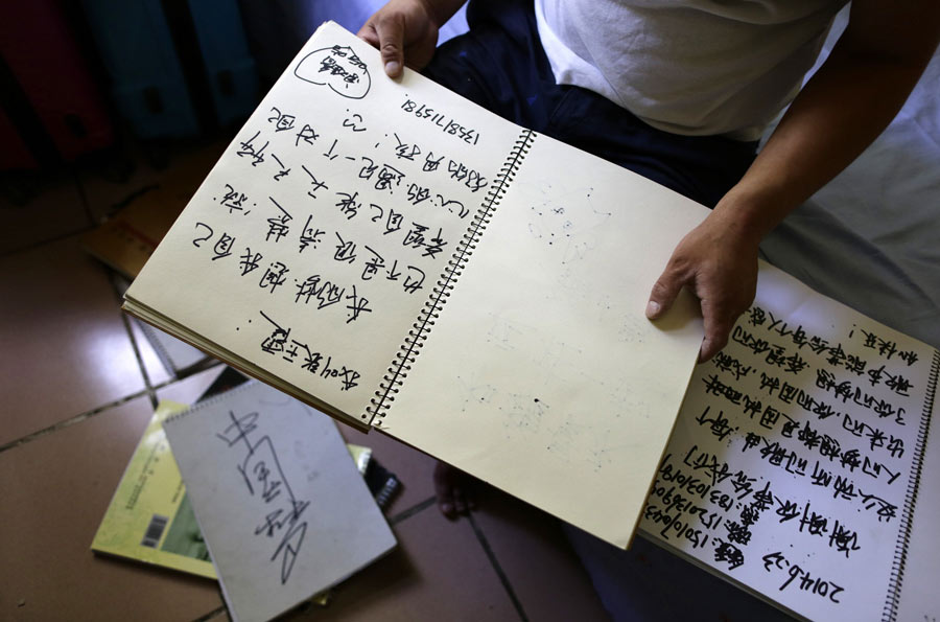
Is the white paper page near (x=559, y=345)'s width bigger than 27 cm? (Y/N)

N

Can the hand, opened 2.6 cm, get around the spiral wire binding near (x=446, y=284)? (Y/N)

Y

Quick question, how long is the spiral wire binding near (x=446, y=284)? In cm, please. No need to be exact. Leave out the unit.

26

The length of the second spiral notebook near (x=439, y=283) is what? In cm, please. No need to be exact. Leave out the unit.

40

what depth is the spiral wire binding near (x=446, y=284) at
In cm, please. No need to be exact. Leave out the unit.

58

